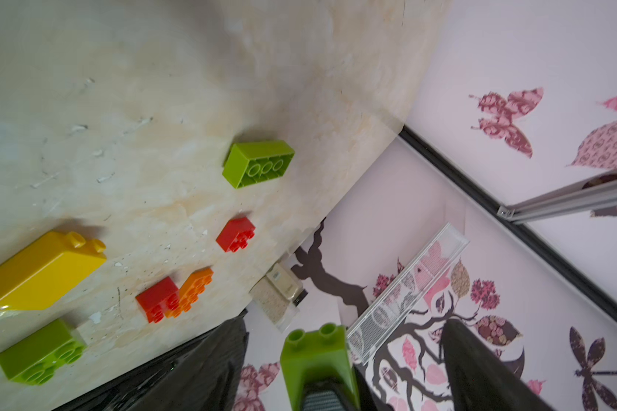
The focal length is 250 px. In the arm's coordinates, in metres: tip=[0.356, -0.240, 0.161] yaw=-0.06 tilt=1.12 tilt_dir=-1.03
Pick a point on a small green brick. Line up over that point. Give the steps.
Small green brick: pixel (315, 351)
Going straight down, the gripper lands at: (114, 106)
Gap right in the picture ~ -0.016 m (as if seen from straight overhead; perspective puts the point's pixel right of the landing spot)
Gap up in the picture ~ -0.022 m
Picture right, in the arm's axes = (cos(yaw), sin(yaw)) = (cos(-0.06), sin(-0.06)) = (0.998, -0.060)
Picture up, in the arm's axes = (-sin(yaw), cos(yaw)) = (0.060, 0.998)
Move = gap right * picture right + gap up * picture up = -0.016 * (0.998, -0.060) + (-0.022) * (0.060, 0.998) = (-0.017, -0.021) m
Target = tip + move = (0.356, -0.240) + (-0.017, -0.021) = (0.339, -0.261) m
Distance to move = sqrt((-0.017)**2 + (-0.021)**2) = 0.027 m
Already lined up (within 0.02 m)? 0.027 >= 0.02, so no
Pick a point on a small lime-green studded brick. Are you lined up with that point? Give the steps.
Small lime-green studded brick: pixel (259, 161)
Going straight down, the gripper lands at: (114, 106)
Gap right in the picture ~ 0.036 m
Gap up in the picture ~ -0.101 m
Picture right, in the arm's axes = (cos(yaw), sin(yaw)) = (cos(-0.06), sin(-0.06)) = (0.998, -0.060)
Picture up, in the arm's axes = (-sin(yaw), cos(yaw)) = (0.060, 0.998)
Move = gap right * picture right + gap up * picture up = 0.036 * (0.998, -0.060) + (-0.101) * (0.060, 0.998) = (0.030, -0.103) m
Target = tip + move = (0.356, -0.240) + (0.030, -0.103) = (0.386, -0.343) m
Distance to move = sqrt(0.030**2 + (-0.103)**2) = 0.107 m
Lined up (within 0.02 m)? 0.107 >= 0.02, so no
